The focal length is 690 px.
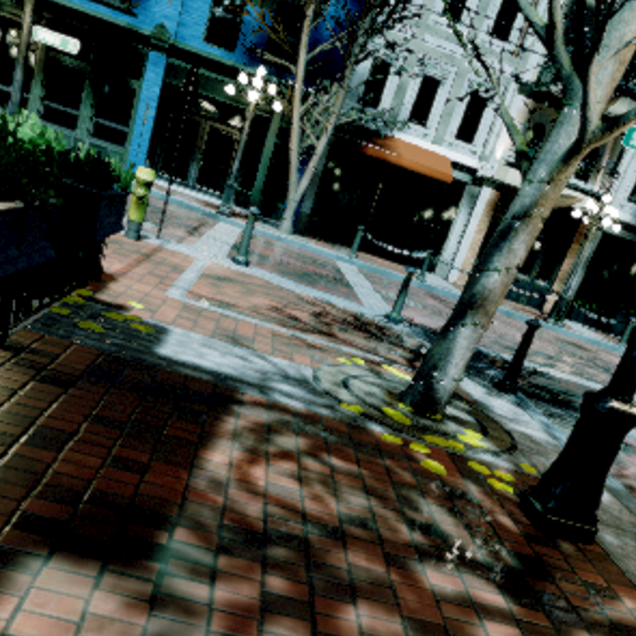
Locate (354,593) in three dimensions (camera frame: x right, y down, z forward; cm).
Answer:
(15, 116, 272)

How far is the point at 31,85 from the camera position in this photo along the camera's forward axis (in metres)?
22.4

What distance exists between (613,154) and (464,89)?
17.6ft

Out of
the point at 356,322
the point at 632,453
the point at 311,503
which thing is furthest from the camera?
the point at 356,322

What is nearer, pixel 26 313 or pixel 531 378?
pixel 26 313

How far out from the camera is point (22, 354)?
14.0ft

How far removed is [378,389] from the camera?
6152 millimetres

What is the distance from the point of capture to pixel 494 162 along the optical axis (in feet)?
77.7

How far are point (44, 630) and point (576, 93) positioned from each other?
5268mm

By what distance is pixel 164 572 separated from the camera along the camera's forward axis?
8.08ft

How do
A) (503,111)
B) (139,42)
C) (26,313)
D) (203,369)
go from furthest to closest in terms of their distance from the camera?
1. (139,42)
2. (503,111)
3. (203,369)
4. (26,313)

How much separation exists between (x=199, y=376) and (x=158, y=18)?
19.7 meters

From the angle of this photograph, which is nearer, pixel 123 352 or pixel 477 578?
pixel 477 578

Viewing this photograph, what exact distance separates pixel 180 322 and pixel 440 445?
2.67 m

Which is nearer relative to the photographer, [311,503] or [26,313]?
[311,503]

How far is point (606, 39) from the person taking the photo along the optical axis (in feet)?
18.4

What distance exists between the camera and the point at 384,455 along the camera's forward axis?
14.9 ft

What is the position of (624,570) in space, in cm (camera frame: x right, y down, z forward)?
(179, 148, 384)

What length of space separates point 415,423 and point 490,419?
4.21ft

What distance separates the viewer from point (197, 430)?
3.94 metres

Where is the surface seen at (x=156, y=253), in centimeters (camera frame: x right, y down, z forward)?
(-221, -79, 974)

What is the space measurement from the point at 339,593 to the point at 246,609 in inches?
18.5

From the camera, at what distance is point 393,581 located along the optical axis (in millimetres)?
2925
